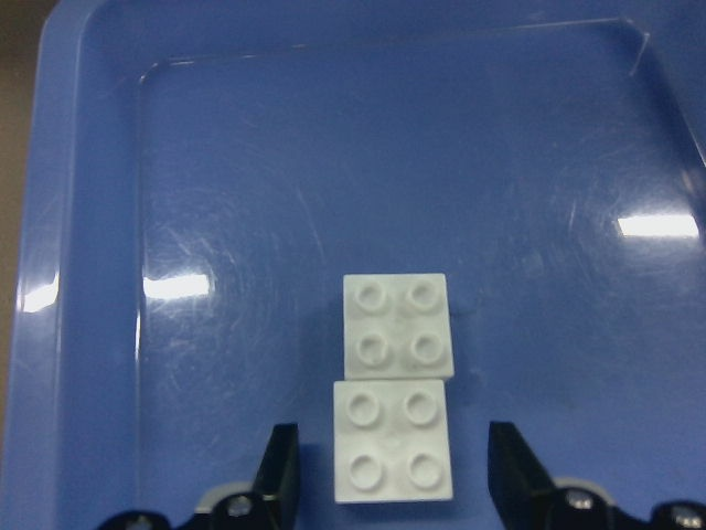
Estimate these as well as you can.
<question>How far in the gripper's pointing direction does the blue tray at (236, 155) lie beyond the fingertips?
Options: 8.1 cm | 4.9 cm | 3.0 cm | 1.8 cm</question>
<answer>4.9 cm</answer>
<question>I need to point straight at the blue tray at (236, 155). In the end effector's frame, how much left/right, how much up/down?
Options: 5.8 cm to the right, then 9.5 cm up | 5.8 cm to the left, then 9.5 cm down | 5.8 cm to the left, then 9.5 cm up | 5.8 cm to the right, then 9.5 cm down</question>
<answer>5.8 cm to the left, then 9.5 cm up</answer>
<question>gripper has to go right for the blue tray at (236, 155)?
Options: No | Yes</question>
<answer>No</answer>
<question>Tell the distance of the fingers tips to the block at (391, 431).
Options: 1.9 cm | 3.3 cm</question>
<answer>1.9 cm</answer>
